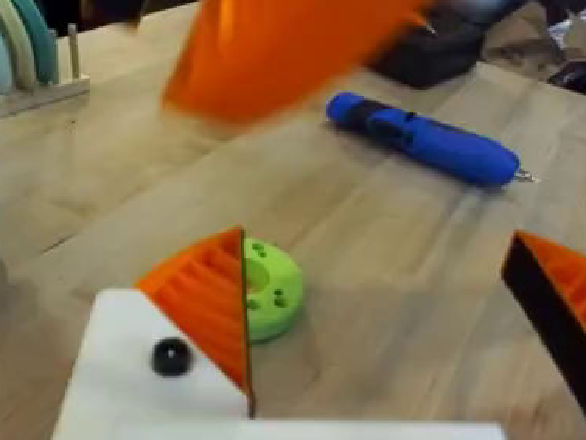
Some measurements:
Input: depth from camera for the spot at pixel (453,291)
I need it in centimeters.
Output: Roughly 45.0cm
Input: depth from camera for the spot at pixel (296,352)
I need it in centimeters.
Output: Roughly 36.9cm
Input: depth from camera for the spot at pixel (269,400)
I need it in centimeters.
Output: Roughly 33.5cm
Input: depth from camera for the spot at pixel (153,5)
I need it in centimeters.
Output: Roughly 238.5cm
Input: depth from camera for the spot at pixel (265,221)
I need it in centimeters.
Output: Roughly 47.8cm
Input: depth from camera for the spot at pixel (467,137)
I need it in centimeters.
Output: Roughly 57.7cm
